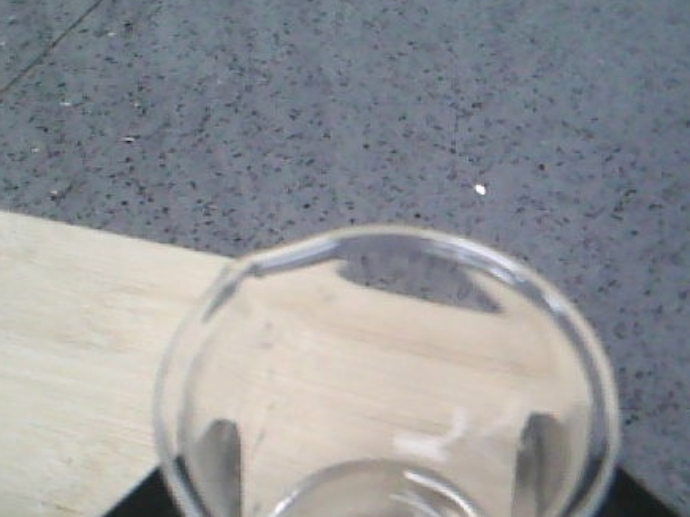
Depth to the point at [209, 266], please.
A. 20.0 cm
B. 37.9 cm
A. 20.0 cm

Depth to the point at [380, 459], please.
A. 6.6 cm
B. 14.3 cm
B. 14.3 cm

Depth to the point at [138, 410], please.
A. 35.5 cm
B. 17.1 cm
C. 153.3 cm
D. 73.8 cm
B. 17.1 cm

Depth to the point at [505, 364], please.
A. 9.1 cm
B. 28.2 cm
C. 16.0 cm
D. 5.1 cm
C. 16.0 cm

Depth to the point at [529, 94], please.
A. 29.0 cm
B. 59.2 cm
A. 29.0 cm

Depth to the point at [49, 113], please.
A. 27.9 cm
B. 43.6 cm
A. 27.9 cm

